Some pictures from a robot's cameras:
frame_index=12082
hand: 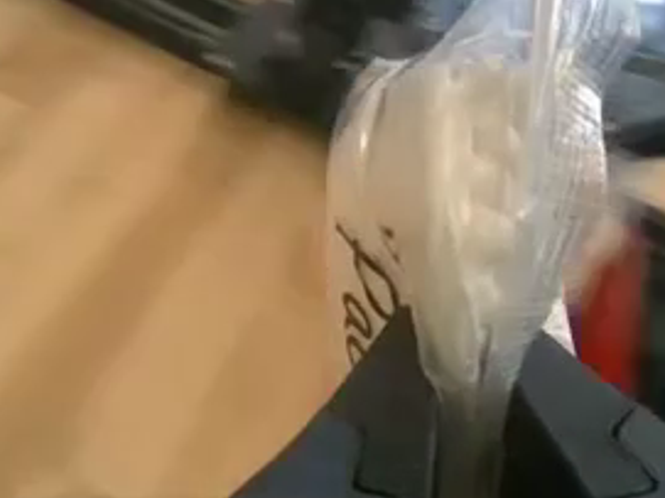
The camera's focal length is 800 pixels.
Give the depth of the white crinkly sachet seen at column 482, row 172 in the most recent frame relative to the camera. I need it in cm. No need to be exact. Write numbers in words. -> nine centimetres
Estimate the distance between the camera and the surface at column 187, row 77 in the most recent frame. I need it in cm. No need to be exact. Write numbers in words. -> fifty-five centimetres
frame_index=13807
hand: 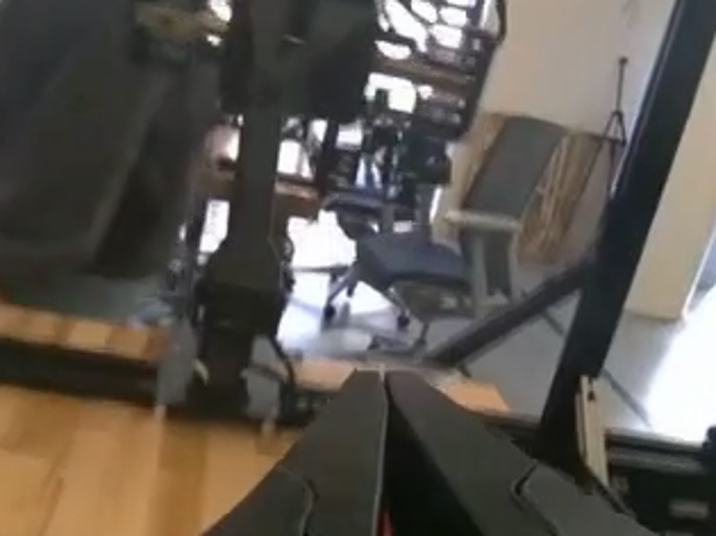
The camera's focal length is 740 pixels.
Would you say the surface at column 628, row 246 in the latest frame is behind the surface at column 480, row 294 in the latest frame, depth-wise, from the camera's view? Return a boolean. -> false
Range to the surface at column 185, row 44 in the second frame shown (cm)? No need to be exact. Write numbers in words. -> thirty-eight centimetres
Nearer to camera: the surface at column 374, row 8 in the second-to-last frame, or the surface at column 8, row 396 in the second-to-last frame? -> the surface at column 8, row 396 in the second-to-last frame
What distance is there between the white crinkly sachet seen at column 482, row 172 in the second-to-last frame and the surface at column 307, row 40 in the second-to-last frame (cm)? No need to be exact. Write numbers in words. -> forty-five centimetres
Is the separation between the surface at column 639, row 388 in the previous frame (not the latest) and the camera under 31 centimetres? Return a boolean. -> false
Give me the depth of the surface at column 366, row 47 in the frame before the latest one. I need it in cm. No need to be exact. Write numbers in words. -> fifty-two centimetres
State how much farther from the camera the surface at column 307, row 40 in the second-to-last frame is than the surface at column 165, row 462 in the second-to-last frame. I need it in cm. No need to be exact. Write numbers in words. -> fifteen centimetres
